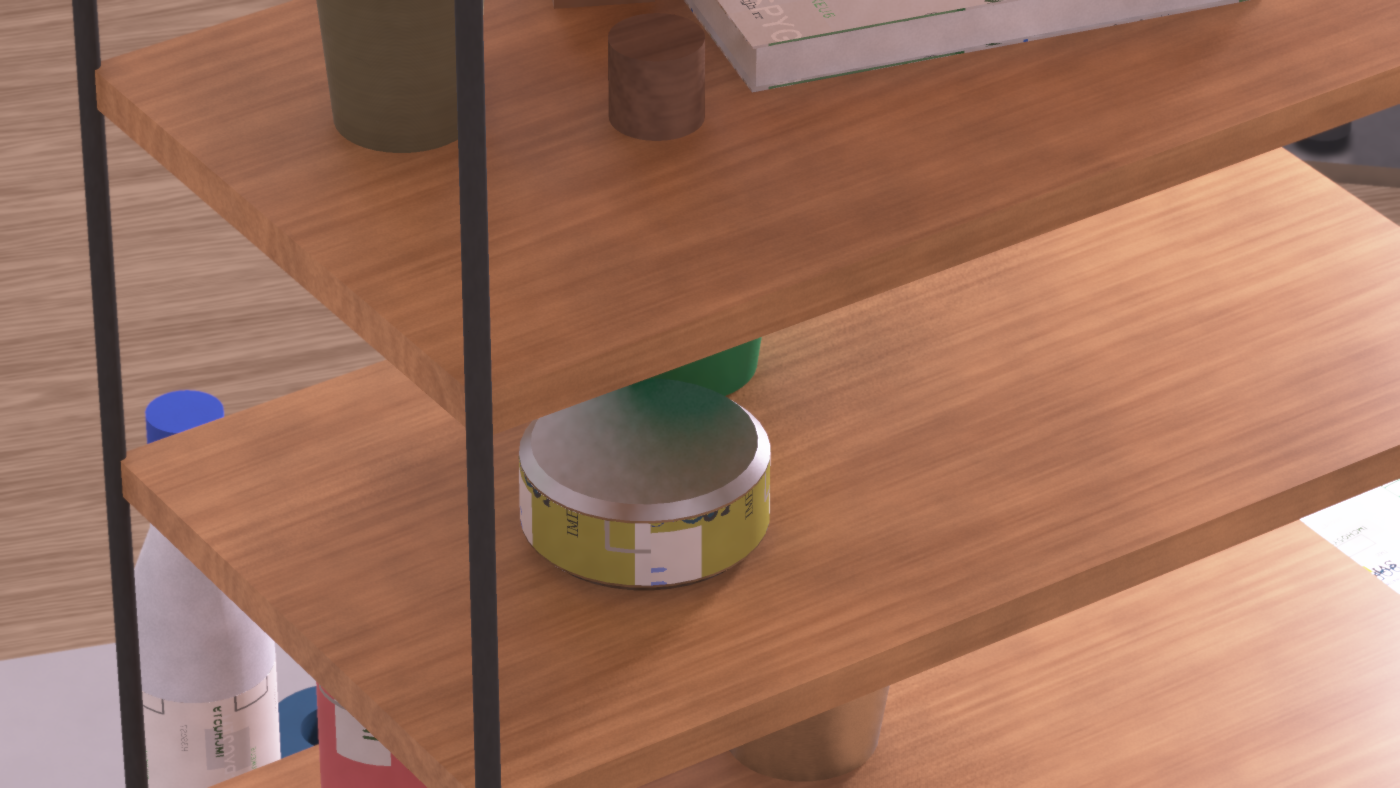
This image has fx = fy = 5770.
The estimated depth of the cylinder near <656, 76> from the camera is 1.86 m.
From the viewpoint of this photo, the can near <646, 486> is 1.92 m away.
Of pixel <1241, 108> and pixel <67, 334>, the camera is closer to pixel <1241, 108>.
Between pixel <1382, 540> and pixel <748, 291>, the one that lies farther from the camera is pixel <1382, 540>.
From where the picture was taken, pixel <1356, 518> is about 2.50 m away.
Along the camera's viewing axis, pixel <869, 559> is 1.95 m out.
